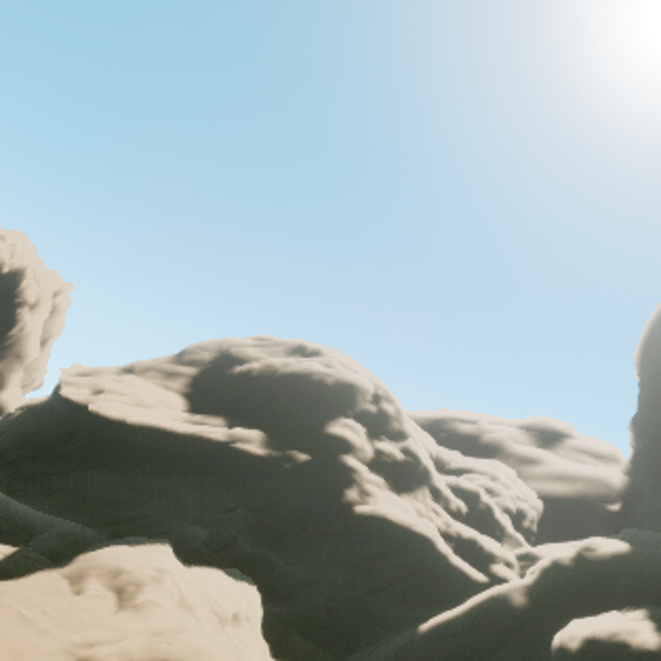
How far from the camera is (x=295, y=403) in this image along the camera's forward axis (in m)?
43.5

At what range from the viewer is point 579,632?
30.4 metres

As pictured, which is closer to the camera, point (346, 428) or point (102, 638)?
point (102, 638)

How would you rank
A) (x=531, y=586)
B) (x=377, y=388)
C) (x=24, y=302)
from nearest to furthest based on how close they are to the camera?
(x=531, y=586), (x=377, y=388), (x=24, y=302)

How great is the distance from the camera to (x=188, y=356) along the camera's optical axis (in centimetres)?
4461

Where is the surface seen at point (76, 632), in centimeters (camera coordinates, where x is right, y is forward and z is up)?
(-861, 2154, -1032)

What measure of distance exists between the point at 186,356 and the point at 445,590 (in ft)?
77.8

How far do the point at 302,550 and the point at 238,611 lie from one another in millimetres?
13090

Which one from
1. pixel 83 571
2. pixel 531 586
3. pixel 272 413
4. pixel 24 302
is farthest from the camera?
pixel 24 302

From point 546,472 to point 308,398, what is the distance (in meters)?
40.6

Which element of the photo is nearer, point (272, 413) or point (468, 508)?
point (272, 413)

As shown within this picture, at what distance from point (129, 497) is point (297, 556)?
1139 cm

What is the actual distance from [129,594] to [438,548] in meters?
24.2

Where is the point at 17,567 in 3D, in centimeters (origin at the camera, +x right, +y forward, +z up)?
(-2320, 4771, -1776)

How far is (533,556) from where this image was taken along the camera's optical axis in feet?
164

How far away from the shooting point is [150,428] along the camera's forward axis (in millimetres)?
34690

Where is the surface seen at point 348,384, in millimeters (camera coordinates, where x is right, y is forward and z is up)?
(1202, 46589, -4044)

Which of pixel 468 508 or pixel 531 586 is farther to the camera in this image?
pixel 468 508

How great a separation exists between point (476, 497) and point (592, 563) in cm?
1724

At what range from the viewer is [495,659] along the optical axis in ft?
112

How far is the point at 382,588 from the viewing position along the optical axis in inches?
1733

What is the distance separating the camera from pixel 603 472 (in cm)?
7039

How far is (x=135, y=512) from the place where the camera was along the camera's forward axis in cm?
4046
